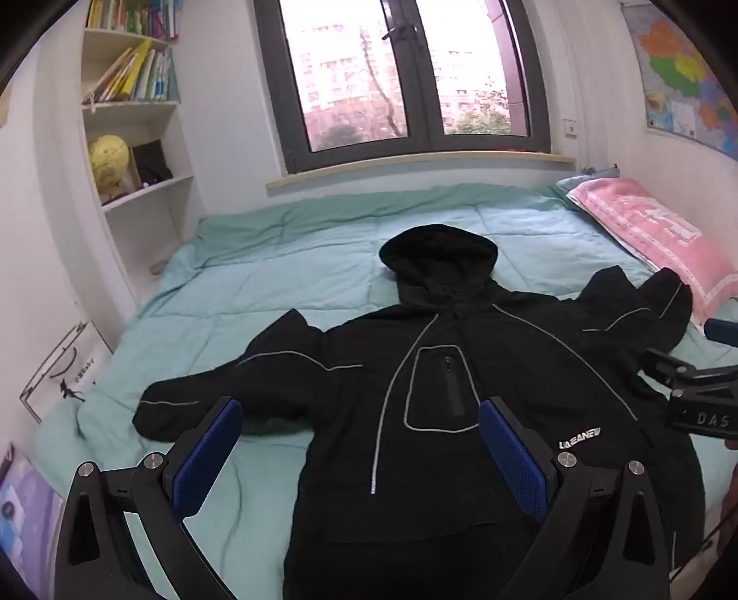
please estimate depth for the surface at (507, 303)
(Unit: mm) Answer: 523 mm
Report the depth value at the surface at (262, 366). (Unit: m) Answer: 0.371 m
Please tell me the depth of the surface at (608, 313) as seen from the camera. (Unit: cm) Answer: 39.4 cm
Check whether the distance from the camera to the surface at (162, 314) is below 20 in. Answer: no
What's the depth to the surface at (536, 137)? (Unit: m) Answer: 0.958 m
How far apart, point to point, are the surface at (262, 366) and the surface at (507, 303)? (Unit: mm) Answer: 462 mm
